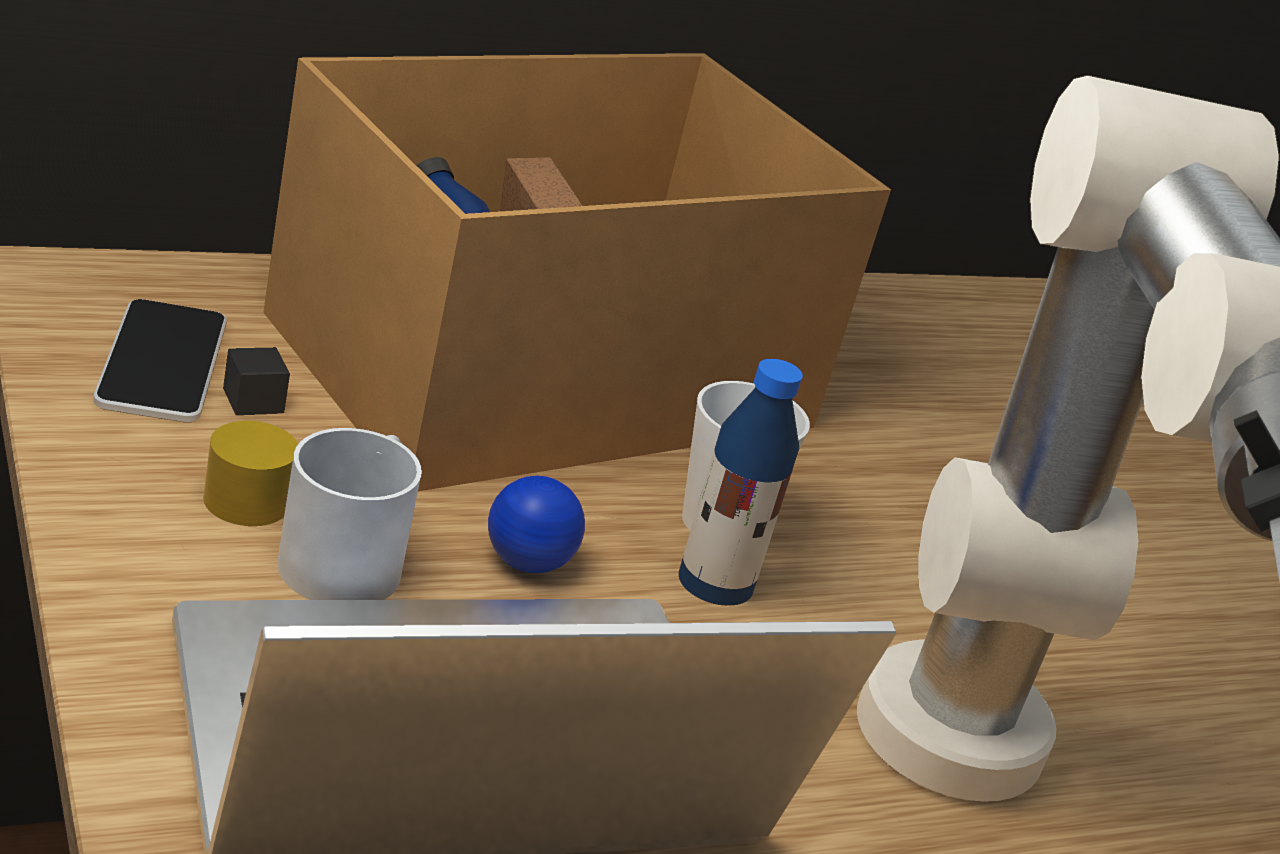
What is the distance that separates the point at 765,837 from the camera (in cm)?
110.2

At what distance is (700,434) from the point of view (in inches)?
52.03

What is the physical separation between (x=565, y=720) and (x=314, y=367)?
0.560 m

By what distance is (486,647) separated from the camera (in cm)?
88.2

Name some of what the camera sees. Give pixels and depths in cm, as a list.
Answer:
- ball [536,524]: 123.3 cm
- bottle [744,490]: 124.4 cm

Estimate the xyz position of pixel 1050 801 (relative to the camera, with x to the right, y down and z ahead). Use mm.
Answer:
(264, 241, 1191)

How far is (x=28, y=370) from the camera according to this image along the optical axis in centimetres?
134.6

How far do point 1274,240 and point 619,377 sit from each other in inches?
21.10

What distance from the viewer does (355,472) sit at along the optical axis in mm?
1235

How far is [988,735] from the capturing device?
1177mm

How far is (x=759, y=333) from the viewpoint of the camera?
1.435m

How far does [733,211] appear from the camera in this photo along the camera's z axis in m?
1.346

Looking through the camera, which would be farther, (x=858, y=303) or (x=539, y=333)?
(x=858, y=303)

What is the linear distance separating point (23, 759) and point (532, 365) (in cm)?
107.4

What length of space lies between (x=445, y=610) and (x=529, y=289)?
23.4 centimetres

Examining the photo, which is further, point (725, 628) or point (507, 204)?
point (507, 204)

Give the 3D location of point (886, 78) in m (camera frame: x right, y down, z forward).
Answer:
(0.265, -0.375, 1.988)

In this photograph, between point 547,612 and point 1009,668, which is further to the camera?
point 547,612
